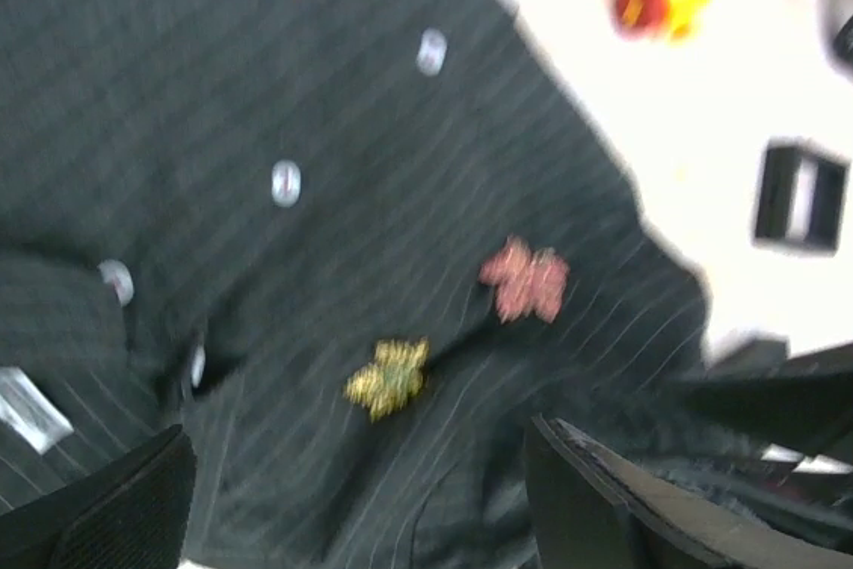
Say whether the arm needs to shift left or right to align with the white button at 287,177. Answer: left
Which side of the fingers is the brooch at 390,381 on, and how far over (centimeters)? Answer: right 1.1
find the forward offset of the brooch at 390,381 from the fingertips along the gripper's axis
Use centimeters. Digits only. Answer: 10.5
